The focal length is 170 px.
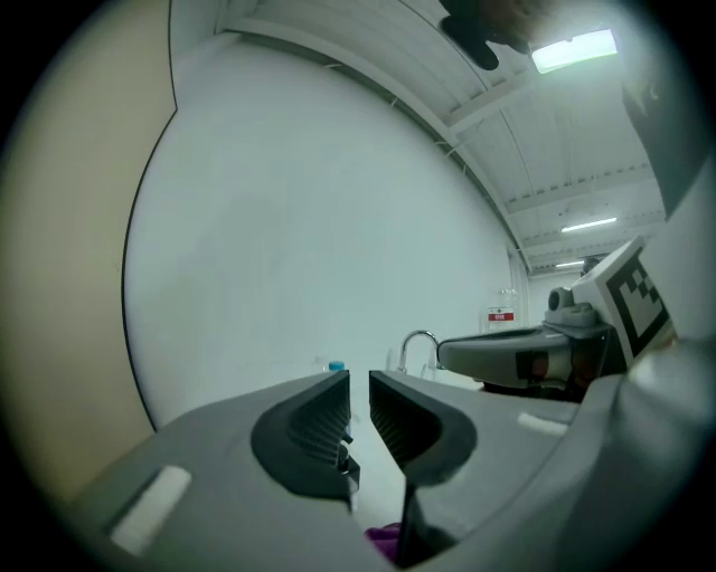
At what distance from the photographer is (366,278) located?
63.0 cm

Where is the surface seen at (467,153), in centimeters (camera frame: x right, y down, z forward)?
(111.8, -138.0, 131.2)

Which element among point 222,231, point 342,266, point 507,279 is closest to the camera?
point 222,231

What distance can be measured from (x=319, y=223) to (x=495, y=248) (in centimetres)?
233.8

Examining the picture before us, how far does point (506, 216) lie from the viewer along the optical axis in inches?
87.89

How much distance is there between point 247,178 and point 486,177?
8.114 ft

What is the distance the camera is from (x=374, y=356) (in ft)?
1.993

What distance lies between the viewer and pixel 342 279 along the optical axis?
57.6 centimetres

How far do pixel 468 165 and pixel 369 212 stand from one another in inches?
69.41

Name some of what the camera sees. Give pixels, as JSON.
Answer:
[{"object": "cloth", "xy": [387, 543]}]

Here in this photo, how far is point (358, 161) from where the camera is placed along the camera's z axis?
69.0 cm

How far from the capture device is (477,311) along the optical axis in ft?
3.992

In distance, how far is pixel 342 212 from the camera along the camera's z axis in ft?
1.993

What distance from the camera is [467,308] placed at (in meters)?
1.098

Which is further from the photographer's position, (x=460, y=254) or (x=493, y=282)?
(x=493, y=282)

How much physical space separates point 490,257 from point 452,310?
4.035 feet

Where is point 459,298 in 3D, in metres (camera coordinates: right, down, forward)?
(0.669, 0.089, 1.038)

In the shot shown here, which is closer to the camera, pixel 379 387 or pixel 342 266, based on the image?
pixel 379 387
